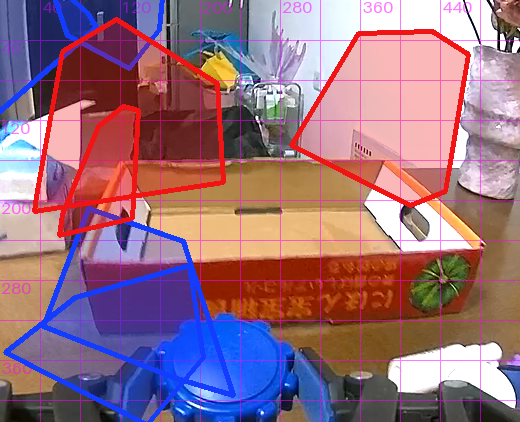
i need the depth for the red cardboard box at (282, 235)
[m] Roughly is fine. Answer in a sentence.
From where the picture was taken, the red cardboard box at (282, 235) is about 0.5 m away.

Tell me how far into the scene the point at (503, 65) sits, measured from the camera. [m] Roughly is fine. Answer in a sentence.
From where the picture was taken, the point at (503, 65) is about 0.6 m away.

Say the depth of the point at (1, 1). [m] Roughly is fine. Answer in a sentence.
Measured from the camera, the point at (1, 1) is 3.1 m away.

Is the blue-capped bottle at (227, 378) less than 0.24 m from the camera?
Yes.

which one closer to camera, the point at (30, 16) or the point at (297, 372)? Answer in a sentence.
Looking at the point at (30, 16) and the point at (297, 372), the camera sits closer to the point at (297, 372).

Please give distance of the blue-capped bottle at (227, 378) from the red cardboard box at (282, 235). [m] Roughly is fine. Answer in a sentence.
The segment joining the blue-capped bottle at (227, 378) and the red cardboard box at (282, 235) has a length of 0.4 m.

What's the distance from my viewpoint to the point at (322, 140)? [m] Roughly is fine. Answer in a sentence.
Looking through the camera, the point at (322, 140) is about 1.9 m away.

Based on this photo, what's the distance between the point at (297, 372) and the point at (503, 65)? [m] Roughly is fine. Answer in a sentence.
A string stretched from the point at (297, 372) to the point at (503, 65) would measure 0.6 m.

